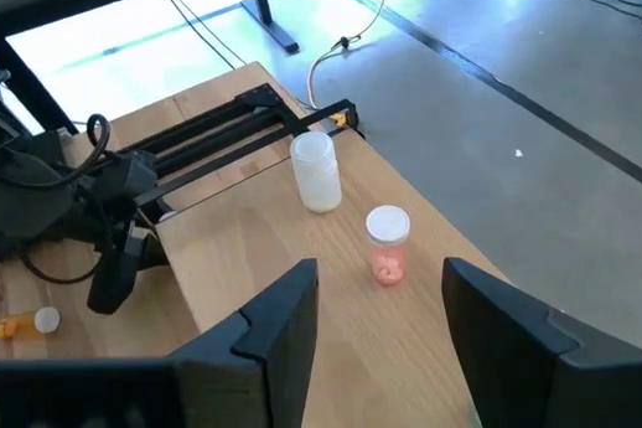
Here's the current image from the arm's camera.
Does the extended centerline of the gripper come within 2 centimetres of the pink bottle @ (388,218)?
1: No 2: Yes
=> 1
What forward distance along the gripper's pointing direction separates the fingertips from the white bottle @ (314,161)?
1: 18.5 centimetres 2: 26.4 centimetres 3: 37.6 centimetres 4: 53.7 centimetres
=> 1
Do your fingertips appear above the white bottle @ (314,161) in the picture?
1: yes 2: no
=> 2
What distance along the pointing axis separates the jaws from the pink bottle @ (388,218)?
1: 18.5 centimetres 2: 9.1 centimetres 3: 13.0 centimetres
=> 3
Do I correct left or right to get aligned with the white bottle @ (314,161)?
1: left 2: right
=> 1
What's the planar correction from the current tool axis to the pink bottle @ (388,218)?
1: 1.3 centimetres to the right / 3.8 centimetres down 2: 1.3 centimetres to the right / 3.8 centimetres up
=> 1
